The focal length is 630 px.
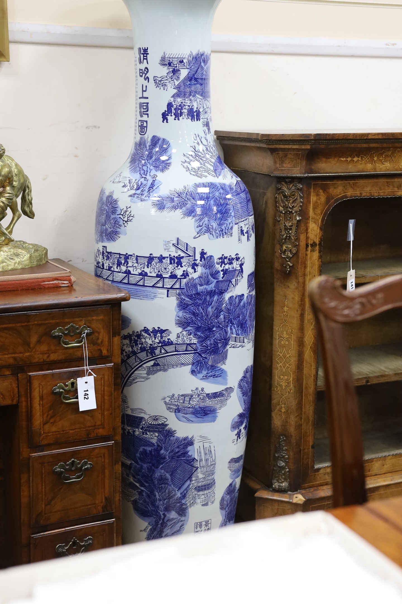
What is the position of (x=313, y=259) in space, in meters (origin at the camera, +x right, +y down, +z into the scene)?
(0.33, -0.12, 1.82)

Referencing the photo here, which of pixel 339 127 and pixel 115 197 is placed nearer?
pixel 115 197

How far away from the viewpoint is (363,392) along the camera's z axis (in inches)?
86.2

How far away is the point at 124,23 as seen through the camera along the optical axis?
75.6 inches

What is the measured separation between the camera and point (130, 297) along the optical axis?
1.57 metres

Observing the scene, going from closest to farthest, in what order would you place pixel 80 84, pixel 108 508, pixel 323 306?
pixel 323 306, pixel 108 508, pixel 80 84

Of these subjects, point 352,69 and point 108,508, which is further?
point 352,69

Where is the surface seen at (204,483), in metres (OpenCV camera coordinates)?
(0.01, 0.51, 1.78)

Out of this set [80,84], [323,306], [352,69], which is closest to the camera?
[323,306]

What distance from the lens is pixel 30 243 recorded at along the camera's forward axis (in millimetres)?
1812

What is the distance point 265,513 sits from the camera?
1.94 meters

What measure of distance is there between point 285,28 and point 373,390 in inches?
50.3

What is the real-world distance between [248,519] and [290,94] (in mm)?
1457

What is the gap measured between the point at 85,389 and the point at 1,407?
252 millimetres

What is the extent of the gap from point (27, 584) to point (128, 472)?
1.20 m

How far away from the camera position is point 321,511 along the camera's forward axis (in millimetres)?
718

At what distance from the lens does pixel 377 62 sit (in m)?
2.30

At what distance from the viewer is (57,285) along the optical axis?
149 centimetres

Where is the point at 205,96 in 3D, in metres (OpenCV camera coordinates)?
(0.01, -0.55, 1.68)

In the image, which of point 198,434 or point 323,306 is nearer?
point 323,306

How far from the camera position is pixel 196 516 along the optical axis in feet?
5.88

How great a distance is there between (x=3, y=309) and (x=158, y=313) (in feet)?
1.43

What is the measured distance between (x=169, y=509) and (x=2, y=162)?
1030 millimetres
